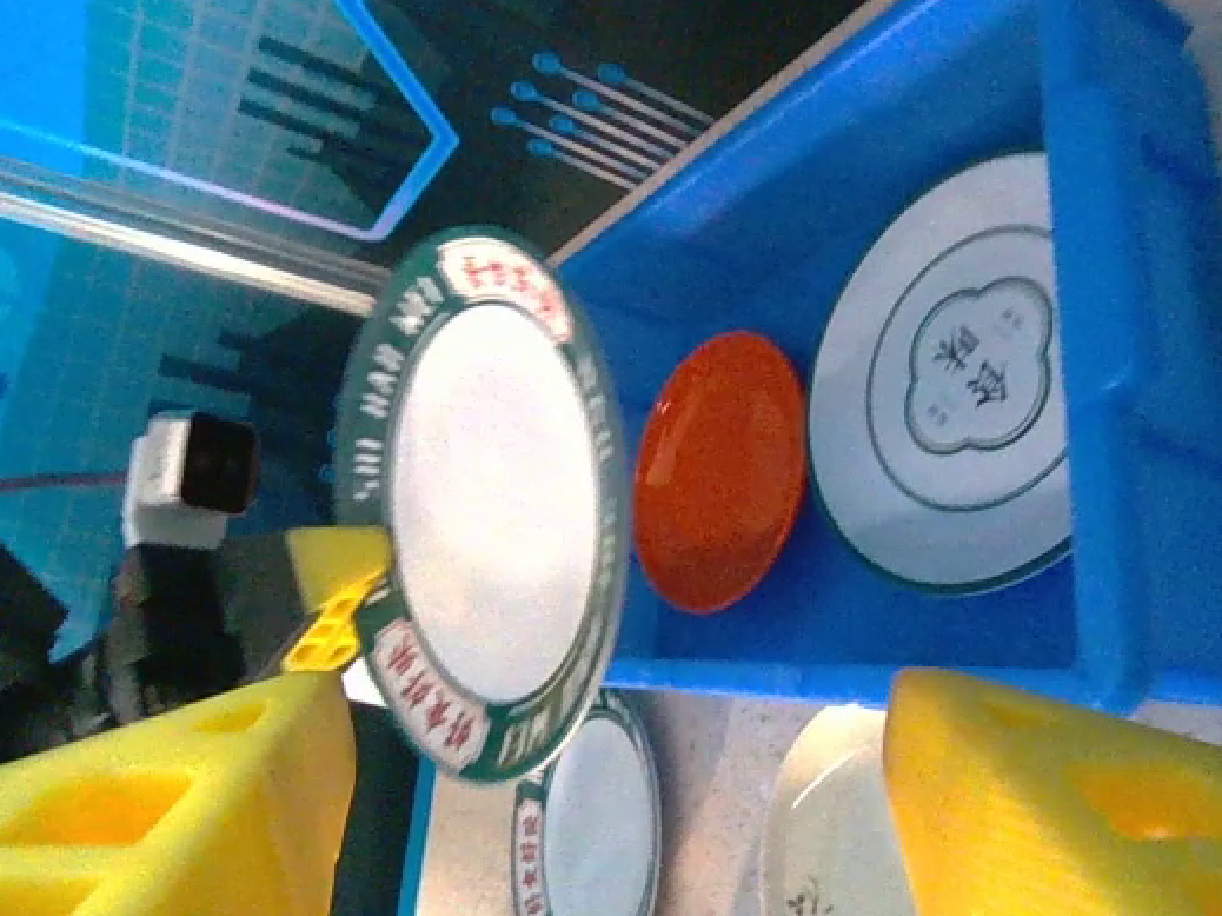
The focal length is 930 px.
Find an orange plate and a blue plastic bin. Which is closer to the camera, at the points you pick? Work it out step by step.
Orange plate: pixel (719, 488), depth: about 50.4 cm
Blue plastic bin: pixel (973, 34), depth: about 32.6 cm
Depths: 32.6 < 50.4
Closer: blue plastic bin
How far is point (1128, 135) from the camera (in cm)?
24.5
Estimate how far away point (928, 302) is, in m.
0.395
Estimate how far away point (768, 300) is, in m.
0.518
